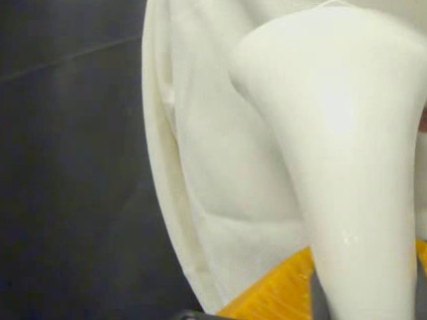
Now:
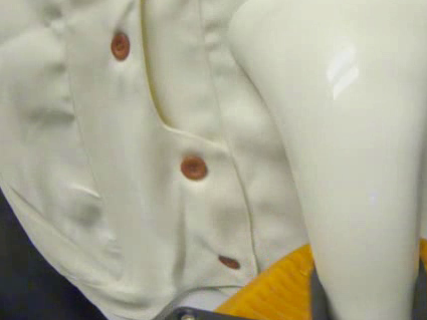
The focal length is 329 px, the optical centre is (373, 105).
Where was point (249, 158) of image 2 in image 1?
out of view
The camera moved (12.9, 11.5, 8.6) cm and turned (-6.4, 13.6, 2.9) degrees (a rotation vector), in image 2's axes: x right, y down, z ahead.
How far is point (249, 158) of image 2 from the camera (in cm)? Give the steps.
Match in image 1: out of view, so can't triangulate
Estimated depth ≈ 16.4 cm
